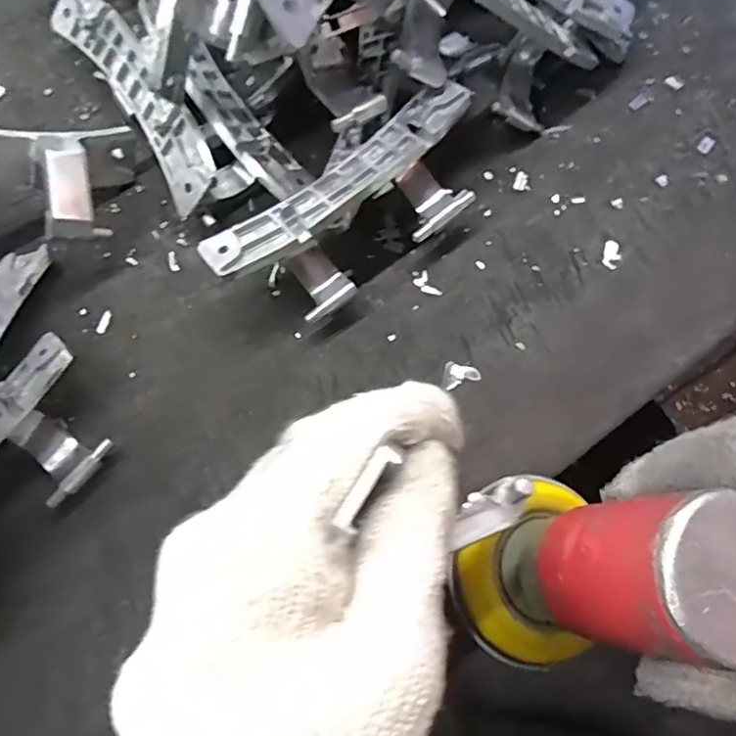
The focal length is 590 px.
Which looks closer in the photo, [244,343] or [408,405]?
[408,405]

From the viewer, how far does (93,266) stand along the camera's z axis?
0.33 m

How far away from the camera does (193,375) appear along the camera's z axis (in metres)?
0.31

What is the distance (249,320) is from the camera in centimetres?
31.8

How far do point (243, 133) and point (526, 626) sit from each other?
0.885 feet

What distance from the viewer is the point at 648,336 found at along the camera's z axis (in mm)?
318

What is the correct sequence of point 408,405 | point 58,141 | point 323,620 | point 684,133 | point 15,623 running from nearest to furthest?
1. point 323,620
2. point 408,405
3. point 15,623
4. point 58,141
5. point 684,133

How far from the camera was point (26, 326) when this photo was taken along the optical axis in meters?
0.32

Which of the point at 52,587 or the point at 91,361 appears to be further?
the point at 91,361

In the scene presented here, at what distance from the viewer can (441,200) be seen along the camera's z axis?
31.6 centimetres

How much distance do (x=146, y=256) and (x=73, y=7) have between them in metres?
0.15

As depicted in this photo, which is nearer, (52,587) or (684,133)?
(52,587)

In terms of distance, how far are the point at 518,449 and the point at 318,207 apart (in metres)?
0.15

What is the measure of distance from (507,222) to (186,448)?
0.701 feet

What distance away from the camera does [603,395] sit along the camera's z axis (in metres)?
0.31

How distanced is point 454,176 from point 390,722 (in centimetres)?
29.1

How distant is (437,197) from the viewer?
31.6 cm

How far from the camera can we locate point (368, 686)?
124 millimetres

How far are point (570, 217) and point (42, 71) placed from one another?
32.3cm

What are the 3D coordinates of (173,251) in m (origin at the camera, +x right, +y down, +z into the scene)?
(-0.106, -0.064, 0.329)

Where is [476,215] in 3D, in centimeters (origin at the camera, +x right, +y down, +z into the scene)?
(6.1, -8.6, 33.8)

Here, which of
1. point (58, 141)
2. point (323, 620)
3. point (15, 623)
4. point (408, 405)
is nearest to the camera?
point (323, 620)

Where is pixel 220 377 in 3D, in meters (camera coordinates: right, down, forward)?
(-0.076, 0.005, 0.306)
